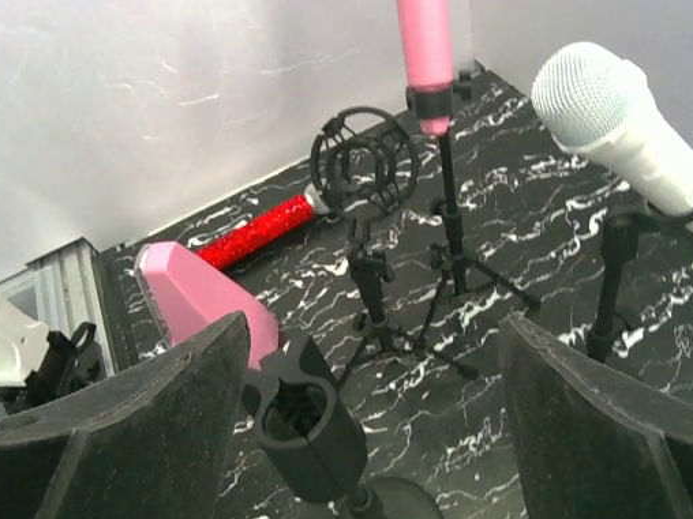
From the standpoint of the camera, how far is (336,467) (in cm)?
24.8

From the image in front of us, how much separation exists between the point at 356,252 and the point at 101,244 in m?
0.587

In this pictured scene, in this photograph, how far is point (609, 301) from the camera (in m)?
0.394

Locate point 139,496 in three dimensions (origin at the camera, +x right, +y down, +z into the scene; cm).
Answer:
(-3.2, 3.7, 8.5)

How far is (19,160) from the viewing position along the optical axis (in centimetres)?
75.4

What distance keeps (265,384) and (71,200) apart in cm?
66.9

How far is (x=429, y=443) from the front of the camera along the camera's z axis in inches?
22.13

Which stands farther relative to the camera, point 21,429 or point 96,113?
point 96,113

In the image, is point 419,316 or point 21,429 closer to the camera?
point 21,429

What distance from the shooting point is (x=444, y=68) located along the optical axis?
358mm

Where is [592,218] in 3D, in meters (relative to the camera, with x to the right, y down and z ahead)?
(0.326, -0.054, 0.689)

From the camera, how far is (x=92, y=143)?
0.781m

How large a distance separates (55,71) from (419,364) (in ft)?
1.931

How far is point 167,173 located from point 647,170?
74.5 cm

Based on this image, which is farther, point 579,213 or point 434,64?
point 579,213

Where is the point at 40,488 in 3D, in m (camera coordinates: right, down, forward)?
(-0.033, 0.025, 0.060)

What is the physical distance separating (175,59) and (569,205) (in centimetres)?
57.9

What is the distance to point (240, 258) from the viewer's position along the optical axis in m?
0.769

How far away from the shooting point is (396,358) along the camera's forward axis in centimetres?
63.1

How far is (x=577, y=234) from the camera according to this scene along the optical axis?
0.679 meters

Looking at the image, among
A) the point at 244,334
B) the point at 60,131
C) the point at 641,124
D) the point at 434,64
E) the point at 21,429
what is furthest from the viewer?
the point at 60,131

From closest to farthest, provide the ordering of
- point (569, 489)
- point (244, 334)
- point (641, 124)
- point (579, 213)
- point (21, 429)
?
point (21, 429)
point (569, 489)
point (244, 334)
point (641, 124)
point (579, 213)

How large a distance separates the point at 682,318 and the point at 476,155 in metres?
0.368
